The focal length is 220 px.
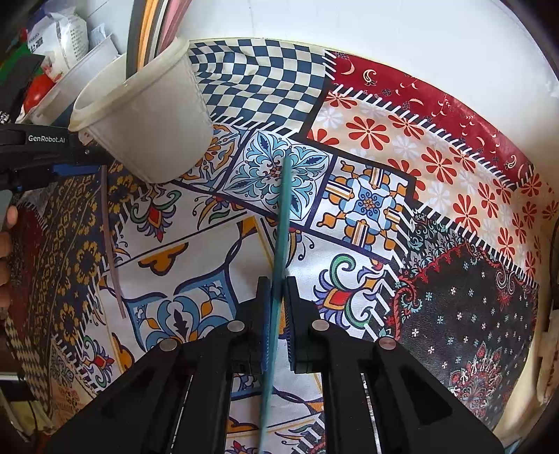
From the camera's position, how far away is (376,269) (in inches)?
4.95

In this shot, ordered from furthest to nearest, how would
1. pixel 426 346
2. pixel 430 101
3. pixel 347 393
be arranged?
pixel 430 101 → pixel 426 346 → pixel 347 393

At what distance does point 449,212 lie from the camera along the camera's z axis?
132mm

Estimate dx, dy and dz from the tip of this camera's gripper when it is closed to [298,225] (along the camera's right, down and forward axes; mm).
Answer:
(15, -40, 9)

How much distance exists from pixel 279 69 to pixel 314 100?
0.190 feet

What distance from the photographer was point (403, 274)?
123 millimetres

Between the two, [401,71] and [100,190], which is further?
[100,190]

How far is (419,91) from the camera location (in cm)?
12.9

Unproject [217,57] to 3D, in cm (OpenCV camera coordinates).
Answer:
(-6.6, -20.4, 18.6)

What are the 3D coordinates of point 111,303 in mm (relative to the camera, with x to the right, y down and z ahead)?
(-128, 58, 128)

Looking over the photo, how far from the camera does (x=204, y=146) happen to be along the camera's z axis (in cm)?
15.6

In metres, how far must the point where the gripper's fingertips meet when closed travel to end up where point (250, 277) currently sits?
0.017

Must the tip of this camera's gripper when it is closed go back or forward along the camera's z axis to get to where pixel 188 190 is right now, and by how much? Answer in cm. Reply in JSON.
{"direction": "forward", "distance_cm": 2.2}

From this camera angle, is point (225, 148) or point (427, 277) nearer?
point (427, 277)

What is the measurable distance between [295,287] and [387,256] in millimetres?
68

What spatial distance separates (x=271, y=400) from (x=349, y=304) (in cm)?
7.9

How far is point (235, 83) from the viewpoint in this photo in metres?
0.189

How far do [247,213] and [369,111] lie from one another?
150 mm

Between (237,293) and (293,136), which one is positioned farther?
(293,136)

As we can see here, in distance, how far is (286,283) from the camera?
0.372ft

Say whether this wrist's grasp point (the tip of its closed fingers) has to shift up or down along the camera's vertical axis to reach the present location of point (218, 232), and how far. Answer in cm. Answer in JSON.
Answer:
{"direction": "up", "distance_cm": 3.5}

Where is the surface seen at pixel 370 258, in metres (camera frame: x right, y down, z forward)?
(0.062, 0.018, 0.127)

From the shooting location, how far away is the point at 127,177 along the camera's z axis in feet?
0.536

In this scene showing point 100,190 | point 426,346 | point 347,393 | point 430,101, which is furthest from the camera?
point 100,190

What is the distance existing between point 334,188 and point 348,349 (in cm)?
10.8

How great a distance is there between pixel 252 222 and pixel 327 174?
63 millimetres

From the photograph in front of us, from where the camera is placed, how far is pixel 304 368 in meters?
0.066
